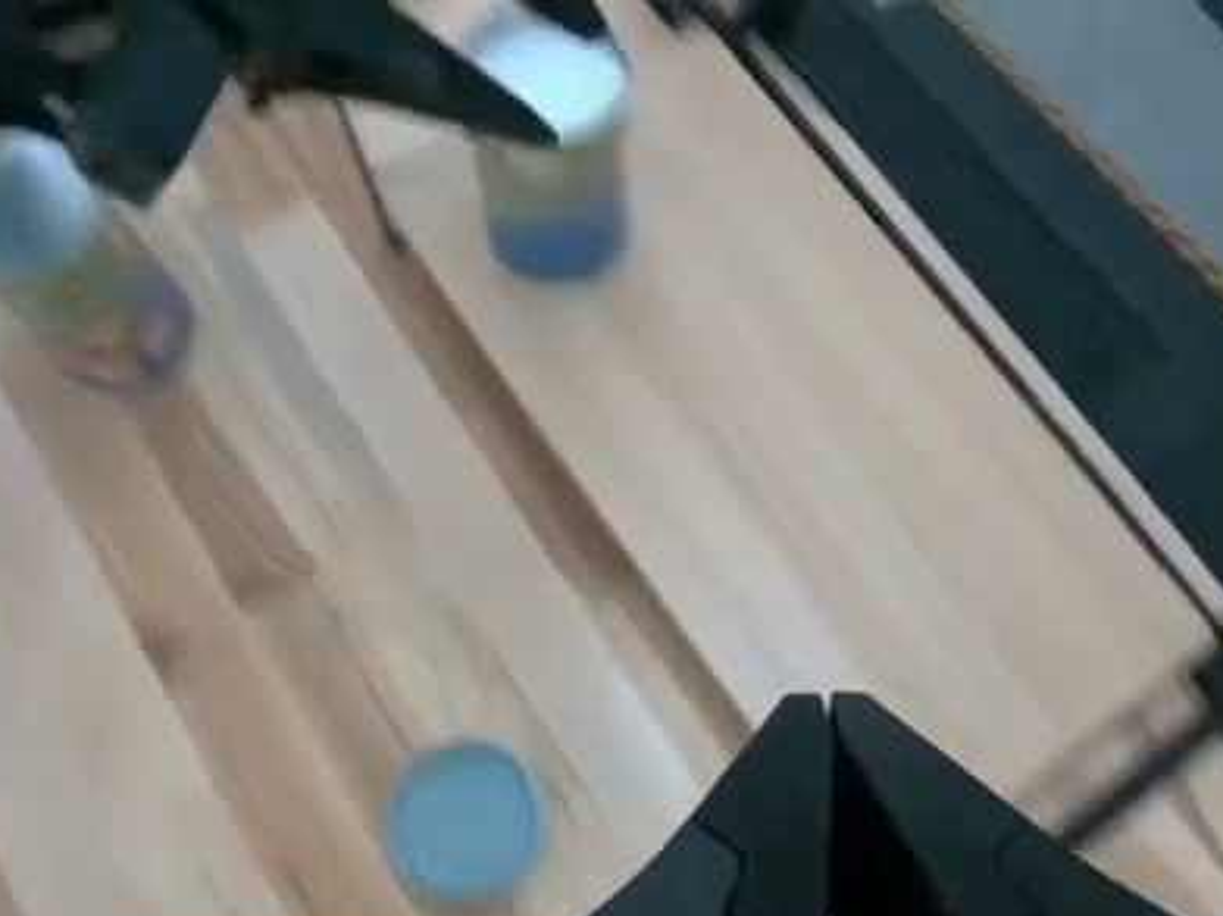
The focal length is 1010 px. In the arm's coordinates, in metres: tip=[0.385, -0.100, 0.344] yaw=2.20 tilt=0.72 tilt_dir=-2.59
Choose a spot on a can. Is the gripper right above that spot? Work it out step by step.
Can: at (7, 217)
Where the gripper would land: (697, 901)
Offset right in the image: about -0.285 m
Offset up in the image: about 0.253 m
Image right, in the arm's axes = (cos(yaw), sin(yaw)) = (cos(2.20), sin(2.20)) = (-0.589, 0.808)
Image up, in the arm's axes = (-sin(yaw), cos(yaw)) = (-0.808, -0.589)
Move = offset right * image right + offset up * image up = -0.285 * (-0.589, 0.808) + 0.253 * (-0.808, -0.589) = (-0.037, -0.379) m
Goal = tip + move = (0.385, -0.100) + (-0.037, -0.379) = (0.348, -0.479) m
Length of the move = sqrt((-0.037)^2 + (-0.379)^2) = 0.381 m
Lined up (within 0.02 m)? 0.381 >= 0.02, so no
